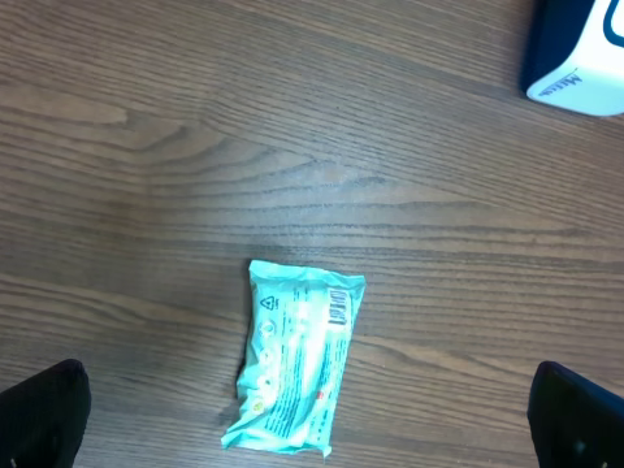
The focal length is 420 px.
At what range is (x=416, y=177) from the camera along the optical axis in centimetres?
32.4

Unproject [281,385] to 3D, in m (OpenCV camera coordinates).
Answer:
(-0.021, 0.102, 0.284)

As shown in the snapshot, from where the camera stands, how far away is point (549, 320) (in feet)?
1.157

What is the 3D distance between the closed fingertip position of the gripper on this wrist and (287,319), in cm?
19.1

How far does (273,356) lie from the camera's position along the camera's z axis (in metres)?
0.283

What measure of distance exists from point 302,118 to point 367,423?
0.234 metres

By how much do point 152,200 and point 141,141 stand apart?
0.134 ft

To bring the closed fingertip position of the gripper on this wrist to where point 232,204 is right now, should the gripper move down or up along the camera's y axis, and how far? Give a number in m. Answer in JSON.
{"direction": "up", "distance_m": 0.055}

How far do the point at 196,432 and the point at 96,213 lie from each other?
0.549ft

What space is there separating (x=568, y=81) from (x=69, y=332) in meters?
0.389

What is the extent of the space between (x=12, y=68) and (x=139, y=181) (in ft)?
0.345

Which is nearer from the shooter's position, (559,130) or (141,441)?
(141,441)

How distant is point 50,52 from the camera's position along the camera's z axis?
0.269 meters

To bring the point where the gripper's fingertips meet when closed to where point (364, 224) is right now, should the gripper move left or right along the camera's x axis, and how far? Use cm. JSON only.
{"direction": "right", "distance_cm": 4.2}

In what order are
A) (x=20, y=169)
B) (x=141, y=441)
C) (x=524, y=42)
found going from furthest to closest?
1. (x=524, y=42)
2. (x=141, y=441)
3. (x=20, y=169)

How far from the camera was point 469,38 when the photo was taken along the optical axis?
1.082ft

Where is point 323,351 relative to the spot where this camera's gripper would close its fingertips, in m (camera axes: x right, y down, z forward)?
(0.010, 0.046, 0.191)

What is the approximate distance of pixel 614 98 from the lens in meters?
0.317

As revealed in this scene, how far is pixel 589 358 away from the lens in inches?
14.27

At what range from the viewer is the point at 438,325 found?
1.089 feet

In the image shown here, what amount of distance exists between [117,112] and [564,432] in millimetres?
293

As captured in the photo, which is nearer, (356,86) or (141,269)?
(141,269)

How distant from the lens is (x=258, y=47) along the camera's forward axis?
0.973ft

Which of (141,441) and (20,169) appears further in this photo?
(141,441)

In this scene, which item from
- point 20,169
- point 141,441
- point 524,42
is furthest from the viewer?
point 524,42

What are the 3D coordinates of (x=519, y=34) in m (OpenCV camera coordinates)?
(0.166, -0.159, 0.338)

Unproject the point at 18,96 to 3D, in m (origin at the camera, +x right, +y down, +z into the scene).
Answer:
(-0.189, -0.088, 0.266)
